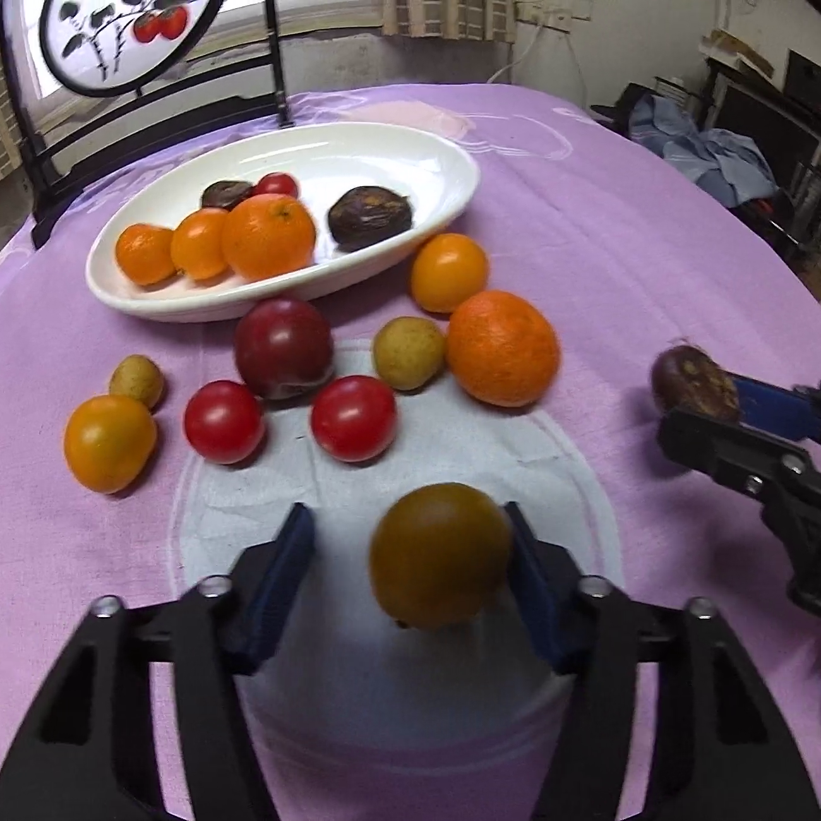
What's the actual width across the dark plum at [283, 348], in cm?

3.6 centimeters.

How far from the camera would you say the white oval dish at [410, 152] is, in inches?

9.8 inches.

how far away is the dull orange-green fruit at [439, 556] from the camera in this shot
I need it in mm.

88 millimeters.

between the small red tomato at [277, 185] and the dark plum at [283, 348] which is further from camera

The small red tomato.

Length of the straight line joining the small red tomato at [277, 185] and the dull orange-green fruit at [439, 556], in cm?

22.6 centimeters.

